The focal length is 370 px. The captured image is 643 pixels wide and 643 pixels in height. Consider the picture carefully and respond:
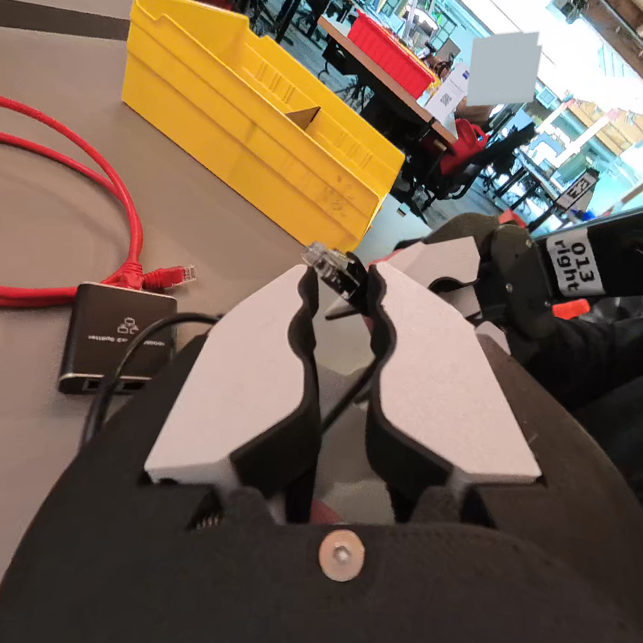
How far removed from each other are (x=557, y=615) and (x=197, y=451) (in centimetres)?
5.7

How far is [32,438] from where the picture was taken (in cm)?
18.3

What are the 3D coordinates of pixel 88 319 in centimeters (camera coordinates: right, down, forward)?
(-12.2, -0.2, 20.5)

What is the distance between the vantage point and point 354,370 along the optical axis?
1.097 ft

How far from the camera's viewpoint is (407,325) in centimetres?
9.5

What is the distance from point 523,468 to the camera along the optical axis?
0.062m

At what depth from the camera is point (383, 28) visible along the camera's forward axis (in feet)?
4.993

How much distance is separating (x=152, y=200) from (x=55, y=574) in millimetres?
316

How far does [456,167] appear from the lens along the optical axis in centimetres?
222.6

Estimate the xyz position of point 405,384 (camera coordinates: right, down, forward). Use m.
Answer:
(0.018, 0.013, 0.079)

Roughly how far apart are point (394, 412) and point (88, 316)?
0.192 m

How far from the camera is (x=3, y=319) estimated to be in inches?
8.10

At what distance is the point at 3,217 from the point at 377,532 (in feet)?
0.952

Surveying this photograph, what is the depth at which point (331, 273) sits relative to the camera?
132 millimetres

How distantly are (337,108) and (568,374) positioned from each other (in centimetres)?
43.5

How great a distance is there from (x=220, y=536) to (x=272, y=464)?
0.057ft

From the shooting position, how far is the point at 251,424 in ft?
0.238

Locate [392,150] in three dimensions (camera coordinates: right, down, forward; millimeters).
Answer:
(103, -243, 500)
